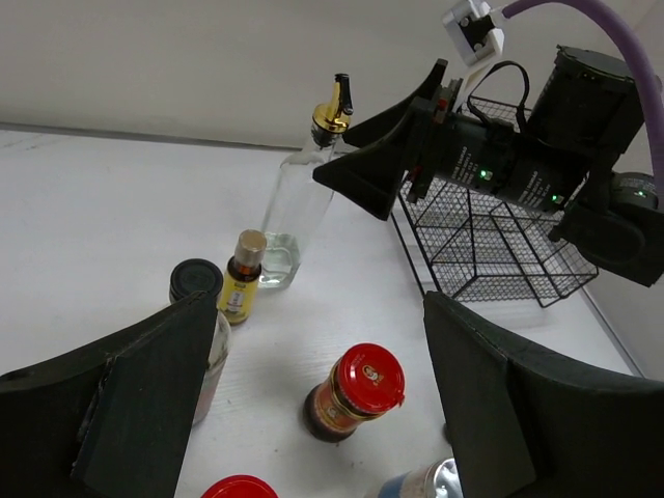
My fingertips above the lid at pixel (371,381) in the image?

yes

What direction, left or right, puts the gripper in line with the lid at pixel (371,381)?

right

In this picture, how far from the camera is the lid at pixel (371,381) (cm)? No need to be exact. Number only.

37

